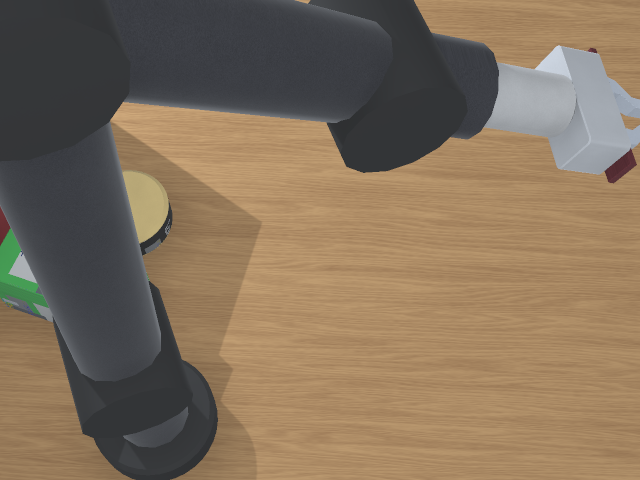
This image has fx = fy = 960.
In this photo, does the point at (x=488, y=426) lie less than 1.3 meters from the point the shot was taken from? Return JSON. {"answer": true}
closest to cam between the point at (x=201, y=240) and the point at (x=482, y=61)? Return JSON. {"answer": "point at (x=482, y=61)"}
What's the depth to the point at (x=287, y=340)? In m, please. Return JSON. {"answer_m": 0.909}
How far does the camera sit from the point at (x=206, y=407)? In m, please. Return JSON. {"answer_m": 0.844}
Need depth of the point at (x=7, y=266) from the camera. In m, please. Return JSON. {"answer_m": 0.865}
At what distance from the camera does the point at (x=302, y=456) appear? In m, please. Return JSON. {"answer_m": 0.860}
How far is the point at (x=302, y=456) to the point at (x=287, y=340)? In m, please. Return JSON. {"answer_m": 0.111}
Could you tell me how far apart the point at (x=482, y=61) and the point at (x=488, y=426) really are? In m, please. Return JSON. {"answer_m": 0.393}
